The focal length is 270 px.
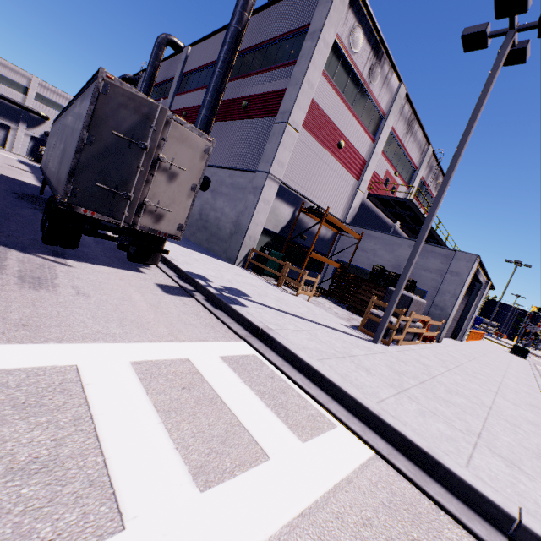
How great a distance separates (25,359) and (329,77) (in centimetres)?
1675

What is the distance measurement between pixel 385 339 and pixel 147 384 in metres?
8.12

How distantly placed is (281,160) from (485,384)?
1224cm

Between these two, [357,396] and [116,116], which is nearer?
[357,396]

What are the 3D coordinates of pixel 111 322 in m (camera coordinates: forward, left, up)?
(4.19, 2.47, -0.80)

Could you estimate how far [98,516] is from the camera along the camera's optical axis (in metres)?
1.75

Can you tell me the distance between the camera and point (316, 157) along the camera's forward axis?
15.4 meters

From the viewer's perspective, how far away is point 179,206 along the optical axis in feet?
23.2

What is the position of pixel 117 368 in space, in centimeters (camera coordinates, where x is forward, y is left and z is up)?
(322, 181, -116)

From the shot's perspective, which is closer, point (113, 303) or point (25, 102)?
point (113, 303)

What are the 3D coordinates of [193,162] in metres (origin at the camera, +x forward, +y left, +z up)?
(6.96, 1.97, 2.77)

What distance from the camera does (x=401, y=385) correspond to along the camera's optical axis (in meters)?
5.63

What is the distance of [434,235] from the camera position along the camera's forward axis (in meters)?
23.5

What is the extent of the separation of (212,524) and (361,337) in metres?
7.41

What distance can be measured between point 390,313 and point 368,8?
52.6 ft

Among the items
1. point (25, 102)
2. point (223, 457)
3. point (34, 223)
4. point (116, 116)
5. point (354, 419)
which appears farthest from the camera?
point (25, 102)

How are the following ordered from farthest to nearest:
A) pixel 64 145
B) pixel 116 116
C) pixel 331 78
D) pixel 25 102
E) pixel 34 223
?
1. pixel 25 102
2. pixel 331 78
3. pixel 34 223
4. pixel 64 145
5. pixel 116 116

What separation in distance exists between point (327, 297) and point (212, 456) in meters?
14.9

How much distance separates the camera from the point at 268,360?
4945 mm

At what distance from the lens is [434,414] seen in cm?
475

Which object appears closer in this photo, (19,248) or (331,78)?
(19,248)

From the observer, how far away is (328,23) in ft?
41.8

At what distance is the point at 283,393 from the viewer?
13.4ft
